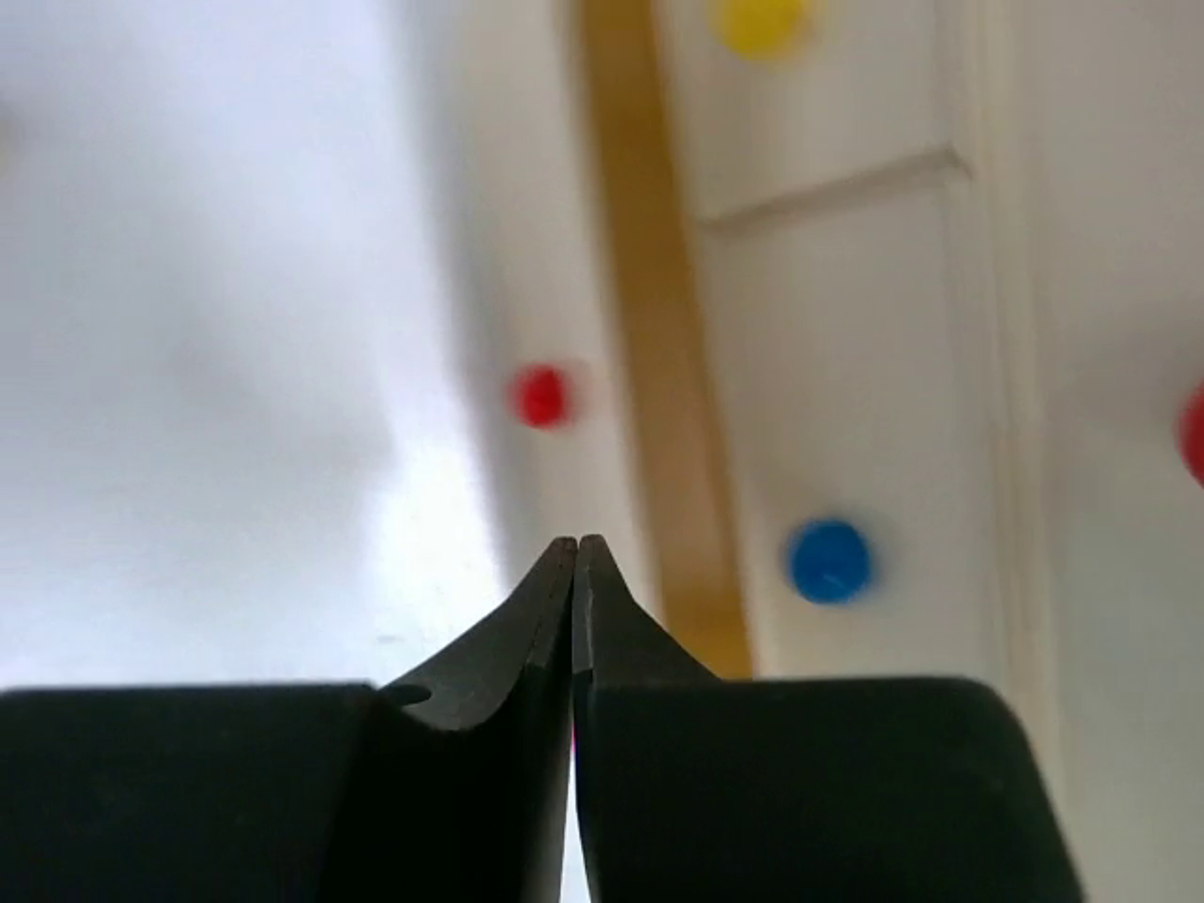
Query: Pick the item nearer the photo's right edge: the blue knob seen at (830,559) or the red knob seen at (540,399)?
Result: The blue knob
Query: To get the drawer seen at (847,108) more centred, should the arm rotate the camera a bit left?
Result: No
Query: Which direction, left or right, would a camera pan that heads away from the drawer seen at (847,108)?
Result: Left
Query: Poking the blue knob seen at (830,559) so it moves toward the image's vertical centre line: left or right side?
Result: Right
